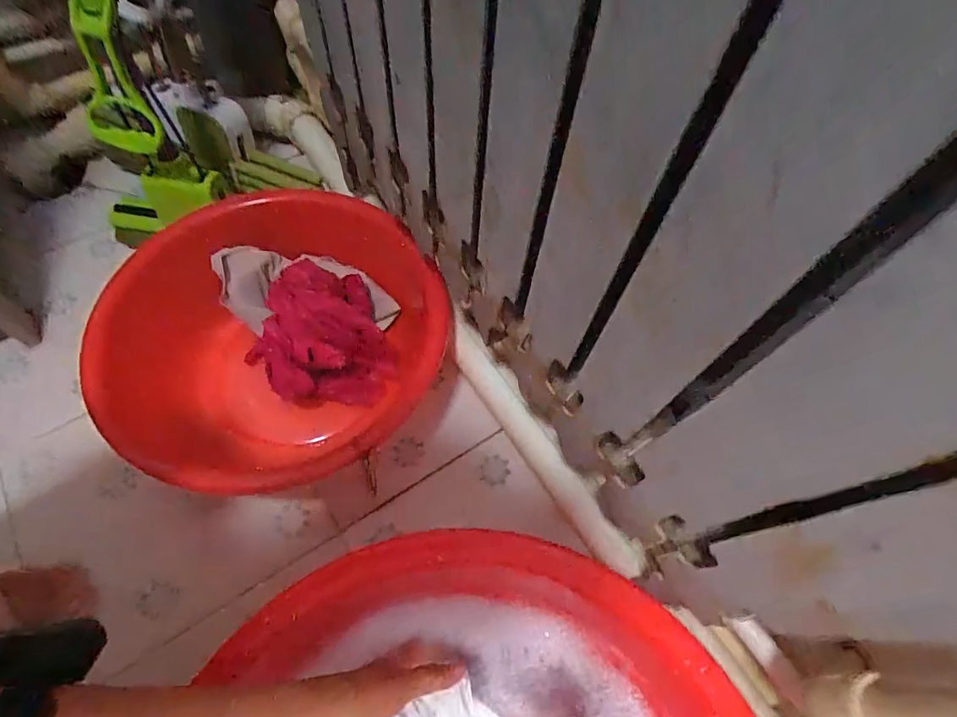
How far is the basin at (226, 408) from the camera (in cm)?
58.0
